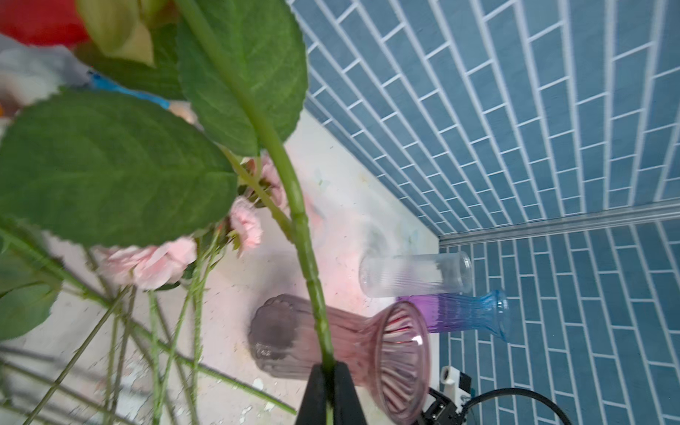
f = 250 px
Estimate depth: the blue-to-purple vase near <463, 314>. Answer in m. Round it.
0.54 m.
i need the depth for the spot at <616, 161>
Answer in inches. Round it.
22 in.
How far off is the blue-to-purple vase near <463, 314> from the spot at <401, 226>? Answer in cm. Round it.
29 cm.
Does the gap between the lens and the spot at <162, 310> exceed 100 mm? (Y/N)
Y.
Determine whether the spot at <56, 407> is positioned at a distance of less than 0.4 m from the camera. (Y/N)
Y.
